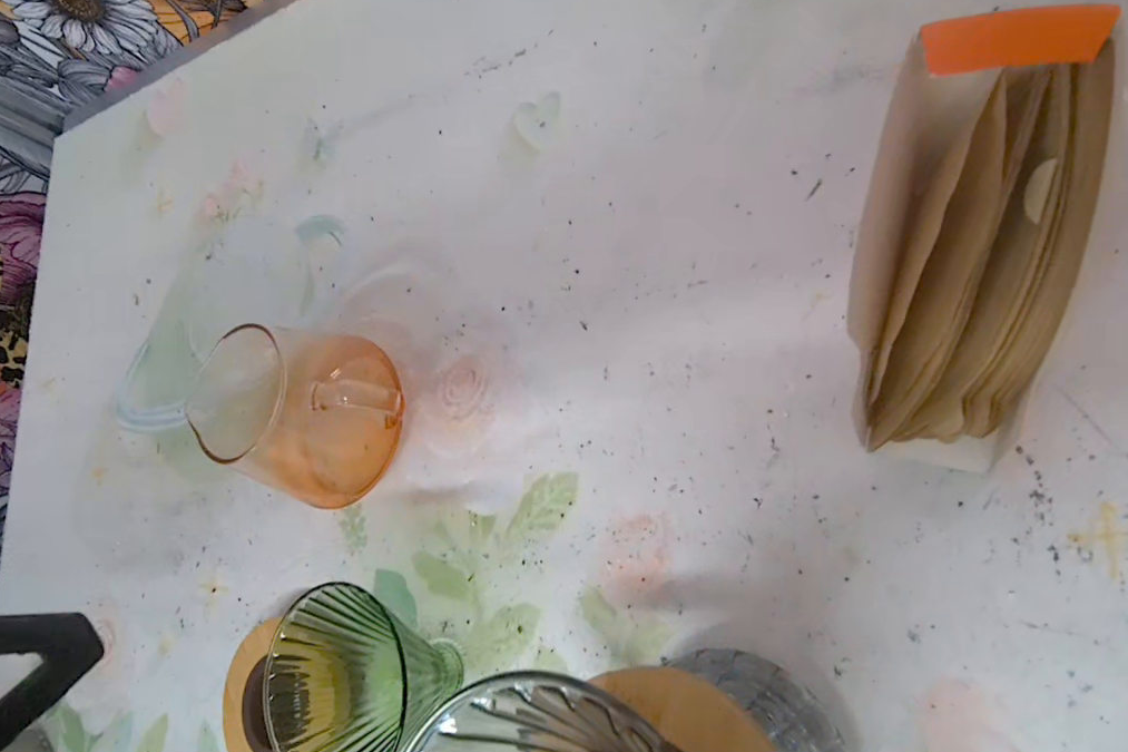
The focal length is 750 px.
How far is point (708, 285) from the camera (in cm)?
38.2
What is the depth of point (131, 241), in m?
0.664
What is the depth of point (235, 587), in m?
0.525
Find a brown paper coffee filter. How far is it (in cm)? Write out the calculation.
Location: (943, 298)
Opposite edges: (882, 443), (1005, 136)
Size in pixels = sqrt((1005 - 882)^2 + (443 - 136)^2) = 331 px
Actual size: about 11.4 cm
Distance from the camera = focal length * actual size / size in pixels = 750 * 11.4 / 331 = 25.8 cm
